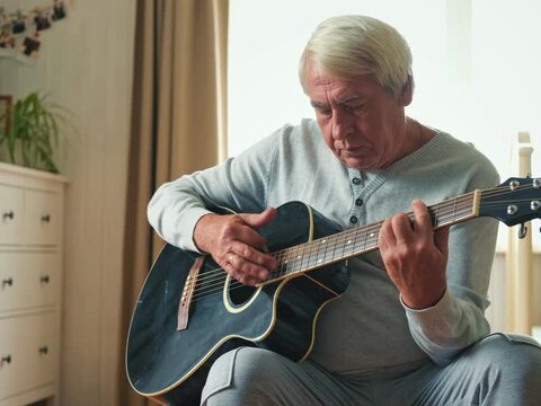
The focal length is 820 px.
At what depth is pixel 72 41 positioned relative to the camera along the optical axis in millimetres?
3120

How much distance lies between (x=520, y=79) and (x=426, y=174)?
65.0 inches

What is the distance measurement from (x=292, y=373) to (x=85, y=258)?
1.99 meters

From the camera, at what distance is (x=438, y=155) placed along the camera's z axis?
4.66 ft

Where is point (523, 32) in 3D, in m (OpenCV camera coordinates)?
(0.90, -0.61, 2.88)

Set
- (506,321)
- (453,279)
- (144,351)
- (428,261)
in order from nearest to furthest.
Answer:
(428,261) < (453,279) < (144,351) < (506,321)

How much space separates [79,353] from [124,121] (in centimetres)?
88

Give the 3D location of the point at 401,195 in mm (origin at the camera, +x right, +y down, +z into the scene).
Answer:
(225, -13, 1401)

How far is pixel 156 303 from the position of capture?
1.63 m

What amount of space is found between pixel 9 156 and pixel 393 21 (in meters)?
1.50

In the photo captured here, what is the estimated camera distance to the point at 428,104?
2.93m

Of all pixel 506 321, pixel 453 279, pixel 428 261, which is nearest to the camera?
pixel 428 261

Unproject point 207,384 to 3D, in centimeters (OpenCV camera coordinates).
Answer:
(-9, 26, 118)

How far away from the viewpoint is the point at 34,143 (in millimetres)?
3014

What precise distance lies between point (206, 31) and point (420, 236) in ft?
6.52

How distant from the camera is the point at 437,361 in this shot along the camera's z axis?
1.26 m

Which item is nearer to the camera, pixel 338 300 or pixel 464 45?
pixel 338 300

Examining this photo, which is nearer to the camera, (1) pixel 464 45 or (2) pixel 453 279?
(2) pixel 453 279

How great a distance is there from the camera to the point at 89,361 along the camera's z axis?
10.0 feet

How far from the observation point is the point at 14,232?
2.67 metres

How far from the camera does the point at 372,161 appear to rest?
4.57ft

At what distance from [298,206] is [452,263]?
0.28 meters

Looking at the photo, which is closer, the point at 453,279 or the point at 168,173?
the point at 453,279
